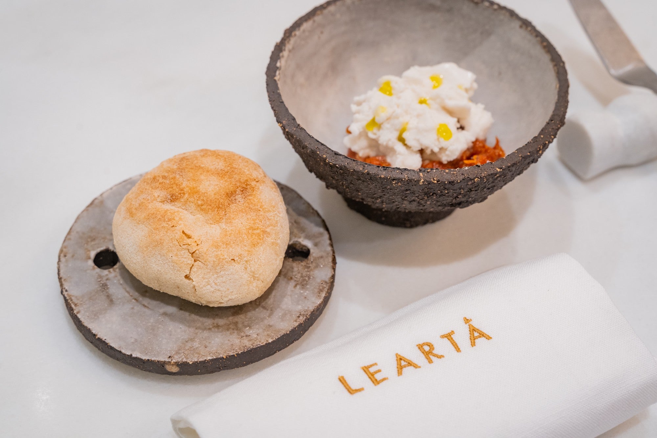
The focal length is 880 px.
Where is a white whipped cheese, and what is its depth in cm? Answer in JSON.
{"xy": [419, 116], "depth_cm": 42.2}
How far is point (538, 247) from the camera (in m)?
0.456
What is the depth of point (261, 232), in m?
0.385
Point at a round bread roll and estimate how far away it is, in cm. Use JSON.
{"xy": [203, 228], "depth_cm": 38.1}
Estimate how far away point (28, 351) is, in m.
0.399
